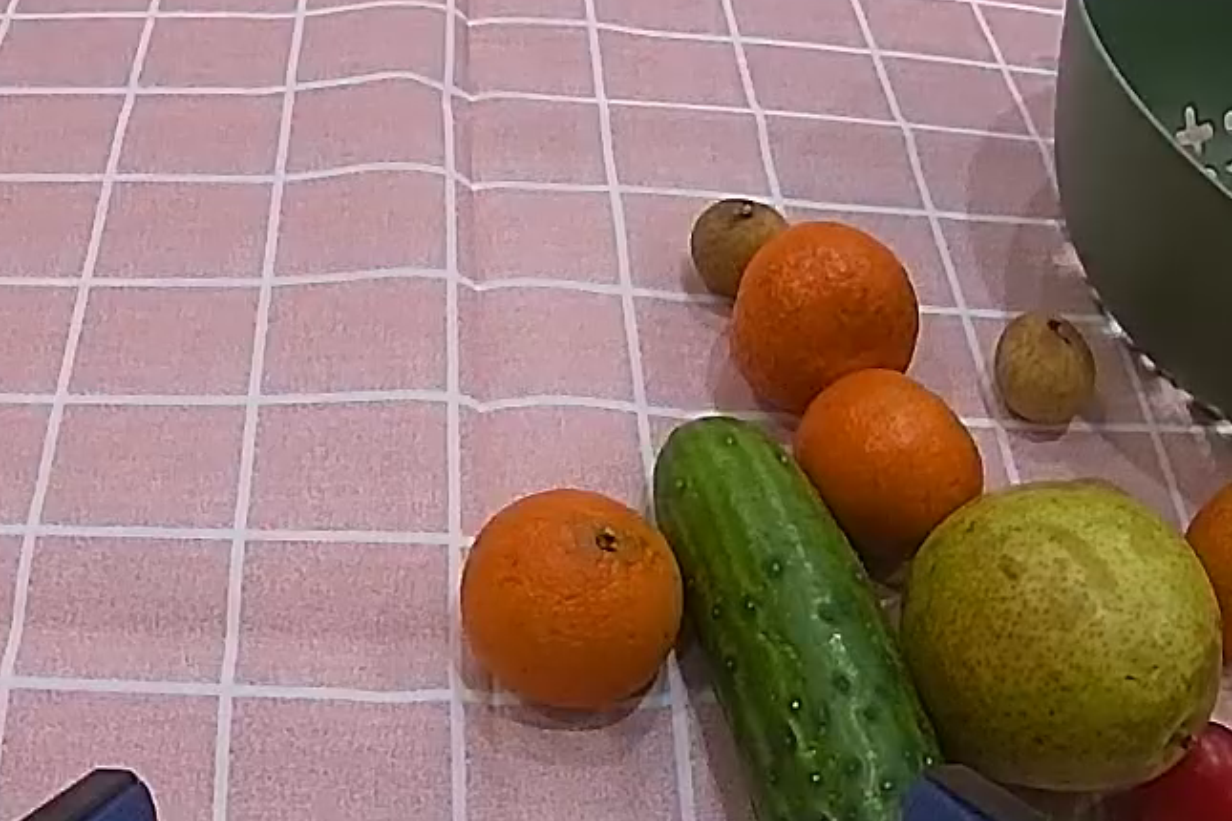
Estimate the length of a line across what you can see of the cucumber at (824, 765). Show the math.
Real span ≈ 3.6 cm
Edges: (753, 790), (932, 729)
Apparent span = sqrt((932 - 753)^2 + (790 - 729)^2) = 189 px
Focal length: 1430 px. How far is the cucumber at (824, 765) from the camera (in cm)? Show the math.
Depth = focal length * real span / apparent span = 1430 * 3.6 / 189 = 27.2 cm
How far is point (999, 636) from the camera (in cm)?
25.5
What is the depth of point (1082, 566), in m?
0.25
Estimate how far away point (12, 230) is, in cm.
36.3
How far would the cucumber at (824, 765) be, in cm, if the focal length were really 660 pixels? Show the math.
Depth = focal length * real span / apparent span = 660 * 3.6 / 189 = 12.6 cm
